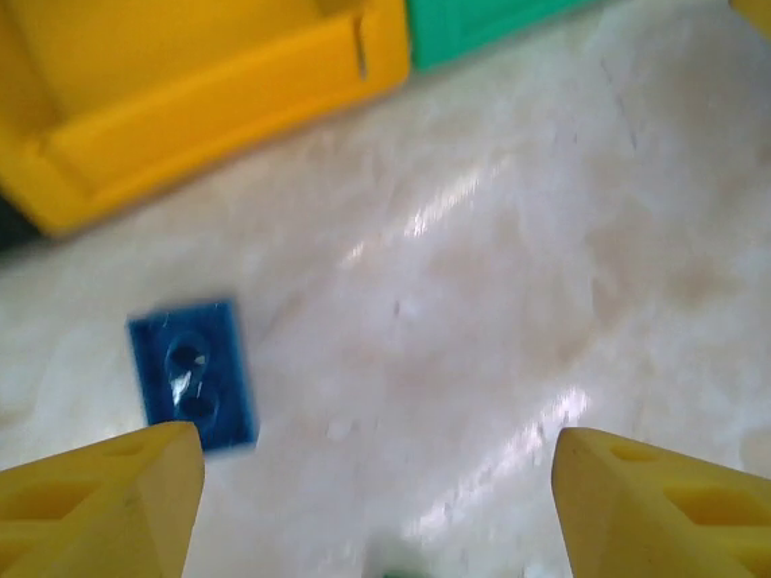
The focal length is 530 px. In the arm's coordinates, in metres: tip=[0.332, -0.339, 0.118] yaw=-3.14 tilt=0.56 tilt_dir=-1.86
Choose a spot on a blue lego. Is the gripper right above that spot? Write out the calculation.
Blue lego: pixel (192, 373)
Where the gripper would land: (327, 373)
Offset right in the image: about -0.045 m
Offset up in the image: about 0.003 m
Image right, in the arm's axes = (cos(yaw), sin(yaw)) = (cos(-3.14), sin(-3.14)) = (-1.000, -0.002)
Image up, in the arm's axes = (-sin(yaw), cos(yaw)) = (0.002, -1.000)
Move = offset right * image right + offset up * image up = -0.045 * (-1.000, -0.002) + 0.003 * (0.002, -1.000) = (0.045, -0.003) m
Goal = tip + move = (0.332, -0.339) + (0.045, -0.003) = (0.377, -0.342) m
Length of the move = sqrt(0.045^2 + (-0.003)^2) = 0.045 m
Lined up (within 0.02 m)? 0.045 >= 0.02, so no
